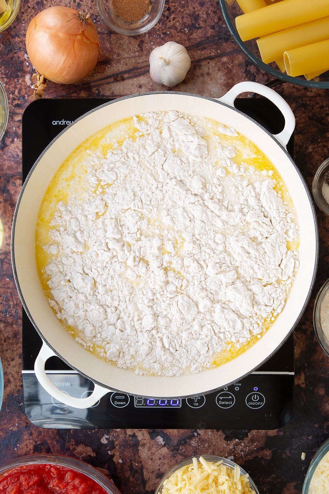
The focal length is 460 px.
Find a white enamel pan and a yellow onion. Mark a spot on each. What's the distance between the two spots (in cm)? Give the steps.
White enamel pan: at (36, 292), depth ≈ 48.4 cm
Yellow onion: at (63, 44), depth ≈ 46.2 cm
Difference across the image ≈ 25.1 cm
Depth difference = 48.4 - 46.2 = 2.2 cm
Straight-line distance = √(difference across the image² + depth difference²) = √(25.1² + 2.2²) = 25.2 cm
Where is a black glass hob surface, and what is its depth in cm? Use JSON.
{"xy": [140, 411], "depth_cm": 50.1}
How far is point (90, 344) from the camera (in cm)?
48.8
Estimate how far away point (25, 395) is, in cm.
50.3
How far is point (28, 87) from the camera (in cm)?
51.1
